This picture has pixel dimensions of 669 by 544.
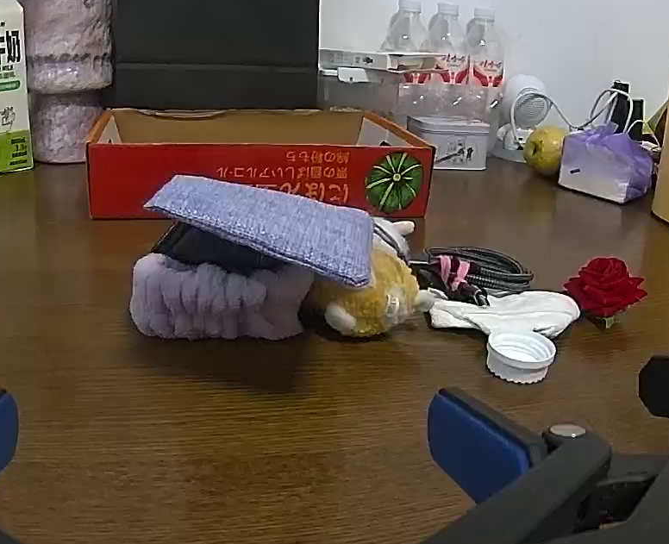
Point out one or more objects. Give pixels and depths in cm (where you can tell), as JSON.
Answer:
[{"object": "open red cardboard box", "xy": [259, 177]}, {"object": "yellow-white plush toy", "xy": [371, 303], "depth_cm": 36.9}, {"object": "white glove", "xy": [506, 309], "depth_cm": 41.8}, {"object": "white bottle cap", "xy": [518, 353], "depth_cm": 35.5}, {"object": "braided cable", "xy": [481, 268]}, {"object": "fluffy lilac headband", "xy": [213, 303], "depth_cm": 34.4}]

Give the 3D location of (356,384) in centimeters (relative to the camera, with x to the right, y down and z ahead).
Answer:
(1.3, 6.0, 34.4)

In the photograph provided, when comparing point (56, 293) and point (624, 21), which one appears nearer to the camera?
point (56, 293)

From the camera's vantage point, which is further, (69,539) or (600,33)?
(600,33)

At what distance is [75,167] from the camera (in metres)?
0.738

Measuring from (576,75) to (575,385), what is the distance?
2.645ft

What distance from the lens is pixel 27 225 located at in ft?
1.748

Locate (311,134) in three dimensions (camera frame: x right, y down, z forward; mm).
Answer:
(-27, -173, 802)

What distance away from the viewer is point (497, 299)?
440 mm

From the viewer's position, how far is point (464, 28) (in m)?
0.926

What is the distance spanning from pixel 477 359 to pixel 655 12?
95.2cm

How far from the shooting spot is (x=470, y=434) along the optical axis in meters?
0.127

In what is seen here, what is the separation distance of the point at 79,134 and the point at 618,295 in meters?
0.639

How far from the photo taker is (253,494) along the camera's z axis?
0.257 m

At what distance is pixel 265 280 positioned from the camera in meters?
0.353

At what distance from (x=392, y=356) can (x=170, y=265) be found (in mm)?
139

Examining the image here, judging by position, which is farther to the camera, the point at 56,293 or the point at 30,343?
the point at 56,293

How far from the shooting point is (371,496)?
0.263 metres
